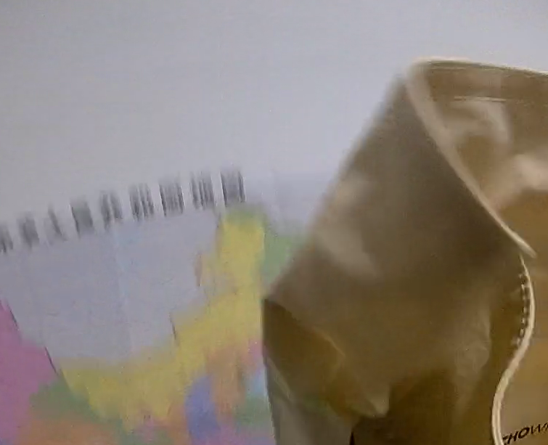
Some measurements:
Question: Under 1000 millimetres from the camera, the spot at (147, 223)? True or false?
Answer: True

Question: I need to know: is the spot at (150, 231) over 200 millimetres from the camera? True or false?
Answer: True

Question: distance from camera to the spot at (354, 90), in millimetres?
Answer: The depth is 611 millimetres.

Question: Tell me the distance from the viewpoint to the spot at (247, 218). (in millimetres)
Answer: Close to 531 millimetres.

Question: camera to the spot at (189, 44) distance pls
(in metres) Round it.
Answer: Somewhere near 0.58 metres.

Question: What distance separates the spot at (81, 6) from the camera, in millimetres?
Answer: I'd estimate 572 millimetres.

